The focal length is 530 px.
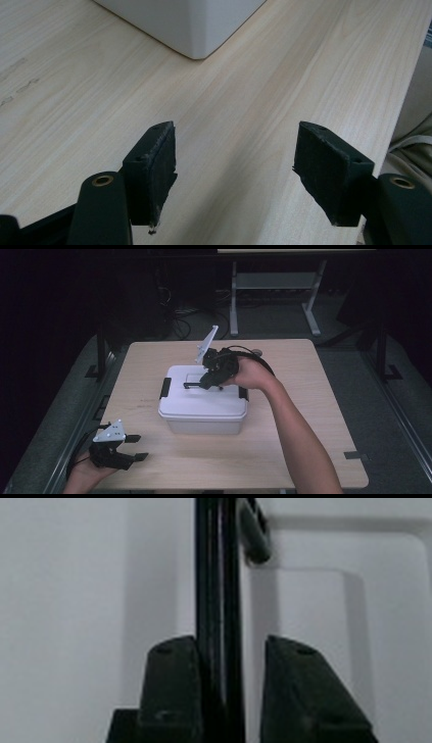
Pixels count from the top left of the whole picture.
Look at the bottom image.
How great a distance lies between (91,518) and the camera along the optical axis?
154 mm

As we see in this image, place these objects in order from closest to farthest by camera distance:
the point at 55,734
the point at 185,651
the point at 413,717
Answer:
the point at 185,651 < the point at 55,734 < the point at 413,717

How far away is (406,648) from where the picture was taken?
15.6 cm

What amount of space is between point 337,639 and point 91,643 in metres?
0.069

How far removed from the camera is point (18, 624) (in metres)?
0.142

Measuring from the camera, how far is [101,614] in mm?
145

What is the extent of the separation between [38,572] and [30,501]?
0.075 ft

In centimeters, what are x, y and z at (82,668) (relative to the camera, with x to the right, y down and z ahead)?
(-3.6, 1.3, 13.9)

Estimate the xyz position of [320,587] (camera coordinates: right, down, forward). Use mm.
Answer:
(30, -9, 157)

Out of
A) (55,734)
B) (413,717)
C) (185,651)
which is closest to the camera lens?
(185,651)

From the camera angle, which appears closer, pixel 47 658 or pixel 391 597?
pixel 47 658

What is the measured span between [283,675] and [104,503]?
8.9 cm

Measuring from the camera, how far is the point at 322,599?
0.156 metres

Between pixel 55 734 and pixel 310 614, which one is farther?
pixel 310 614

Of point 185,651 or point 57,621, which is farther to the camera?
point 57,621

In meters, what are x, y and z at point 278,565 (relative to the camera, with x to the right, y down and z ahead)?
(0.018, -0.016, 0.160)

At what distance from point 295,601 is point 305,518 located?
0.026m

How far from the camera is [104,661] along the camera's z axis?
0.461 ft

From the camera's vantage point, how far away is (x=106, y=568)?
0.149m

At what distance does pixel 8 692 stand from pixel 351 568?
0.341 ft

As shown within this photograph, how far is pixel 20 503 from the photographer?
15.3 cm

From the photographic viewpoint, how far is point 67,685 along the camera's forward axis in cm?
13.8

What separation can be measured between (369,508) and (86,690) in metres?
0.098
